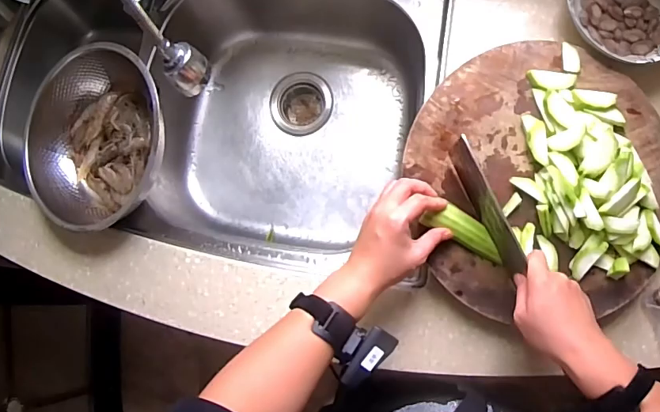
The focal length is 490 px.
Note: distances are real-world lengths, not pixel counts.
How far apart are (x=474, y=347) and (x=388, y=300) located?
114 millimetres

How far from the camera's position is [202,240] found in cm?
64.7

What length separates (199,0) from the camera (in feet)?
2.255

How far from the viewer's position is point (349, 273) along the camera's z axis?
0.480m

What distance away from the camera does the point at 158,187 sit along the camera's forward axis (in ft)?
2.403

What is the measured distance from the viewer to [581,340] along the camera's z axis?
385mm

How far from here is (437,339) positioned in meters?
0.551

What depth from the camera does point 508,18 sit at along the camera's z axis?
58.2cm

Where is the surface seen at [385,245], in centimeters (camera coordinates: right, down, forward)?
(5.2, 3.8, 46.9)

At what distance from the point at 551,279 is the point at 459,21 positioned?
1.200 ft

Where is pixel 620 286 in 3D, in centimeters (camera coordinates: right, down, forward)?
(32.1, 10.8, 48.7)

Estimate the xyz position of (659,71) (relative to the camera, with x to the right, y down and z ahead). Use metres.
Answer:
(0.448, -0.174, 0.535)

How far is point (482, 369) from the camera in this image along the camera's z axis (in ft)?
1.757

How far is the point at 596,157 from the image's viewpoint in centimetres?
48.4
